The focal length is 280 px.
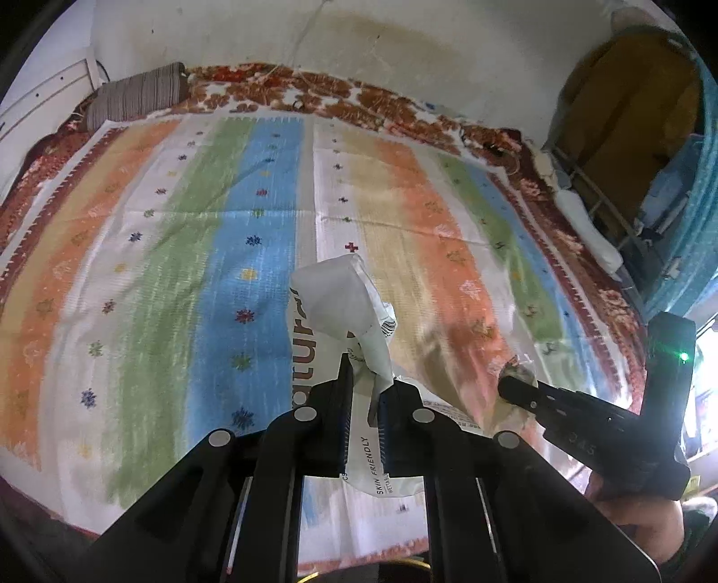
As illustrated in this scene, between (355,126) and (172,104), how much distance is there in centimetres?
59.8

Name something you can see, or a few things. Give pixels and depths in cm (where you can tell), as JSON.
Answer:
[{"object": "striped bedspread", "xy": [179, 233], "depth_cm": 32.6}, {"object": "crumpled white wet-wipe packet", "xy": [341, 310], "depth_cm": 12.3}, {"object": "striped pillow", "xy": [135, 93]}, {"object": "wall", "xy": [278, 32]}]

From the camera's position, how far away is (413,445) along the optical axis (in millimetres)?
69

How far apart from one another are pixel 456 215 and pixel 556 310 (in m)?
0.30

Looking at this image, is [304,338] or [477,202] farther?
[477,202]

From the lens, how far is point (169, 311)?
0.26 m

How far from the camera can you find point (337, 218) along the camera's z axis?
43.0 centimetres

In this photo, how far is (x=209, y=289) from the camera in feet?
0.97

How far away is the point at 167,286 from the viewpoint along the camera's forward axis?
27.8cm

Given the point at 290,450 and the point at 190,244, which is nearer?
the point at 290,450

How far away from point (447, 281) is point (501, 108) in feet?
3.35

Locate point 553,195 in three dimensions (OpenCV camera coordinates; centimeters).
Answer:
(77.3, -41.4, 87.7)

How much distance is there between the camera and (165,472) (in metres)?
0.17

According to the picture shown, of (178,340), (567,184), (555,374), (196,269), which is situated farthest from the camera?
(567,184)

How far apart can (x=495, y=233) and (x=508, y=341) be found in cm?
28.7

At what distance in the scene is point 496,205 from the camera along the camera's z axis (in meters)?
0.67

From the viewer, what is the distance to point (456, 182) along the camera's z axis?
0.67m

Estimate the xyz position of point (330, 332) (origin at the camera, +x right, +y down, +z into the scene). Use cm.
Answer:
(-1.6, 1.7, 12.8)
